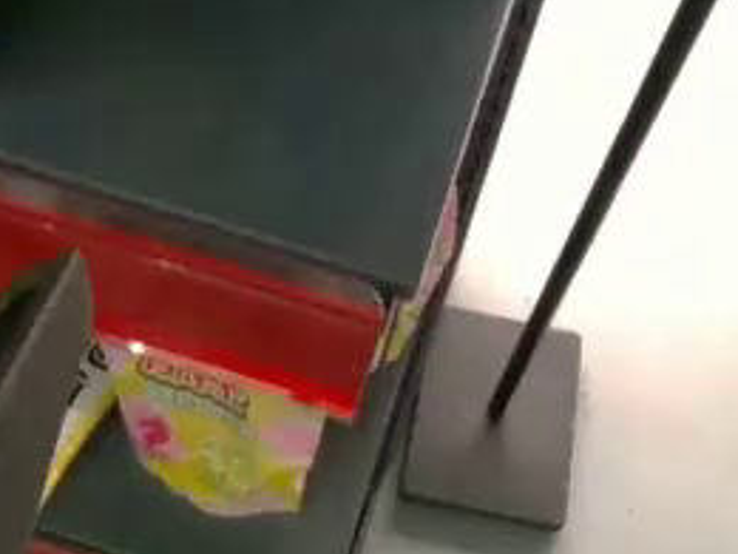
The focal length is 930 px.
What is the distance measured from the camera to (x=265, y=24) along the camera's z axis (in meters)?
0.310

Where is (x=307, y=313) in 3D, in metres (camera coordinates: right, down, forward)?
(-0.017, 0.011, 0.262)

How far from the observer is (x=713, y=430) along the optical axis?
4.423 feet

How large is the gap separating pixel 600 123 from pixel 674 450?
0.561m

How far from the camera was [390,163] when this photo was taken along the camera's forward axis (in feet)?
0.928

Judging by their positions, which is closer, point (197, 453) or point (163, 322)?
point (163, 322)

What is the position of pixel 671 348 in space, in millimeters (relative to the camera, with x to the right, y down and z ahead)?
(454, 108, 1404)

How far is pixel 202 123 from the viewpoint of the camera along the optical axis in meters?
0.284

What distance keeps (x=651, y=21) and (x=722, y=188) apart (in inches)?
13.70

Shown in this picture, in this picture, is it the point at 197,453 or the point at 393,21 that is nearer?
the point at 393,21

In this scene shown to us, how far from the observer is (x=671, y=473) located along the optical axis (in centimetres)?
131.5

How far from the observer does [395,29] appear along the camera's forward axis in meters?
0.315

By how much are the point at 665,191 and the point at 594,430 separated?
0.439 metres

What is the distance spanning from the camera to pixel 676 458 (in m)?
1.324

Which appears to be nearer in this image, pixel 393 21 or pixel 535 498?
pixel 393 21

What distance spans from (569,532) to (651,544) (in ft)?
0.379

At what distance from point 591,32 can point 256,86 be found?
148.0 centimetres

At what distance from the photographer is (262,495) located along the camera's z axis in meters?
0.615

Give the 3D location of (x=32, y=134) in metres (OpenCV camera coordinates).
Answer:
(-0.097, -0.041, 0.272)

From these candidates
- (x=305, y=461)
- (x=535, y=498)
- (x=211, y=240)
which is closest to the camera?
(x=211, y=240)

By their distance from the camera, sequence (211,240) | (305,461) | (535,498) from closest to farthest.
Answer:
(211,240) → (305,461) → (535,498)

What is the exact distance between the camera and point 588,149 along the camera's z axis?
1.545 m

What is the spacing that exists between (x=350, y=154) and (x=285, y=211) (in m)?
0.029
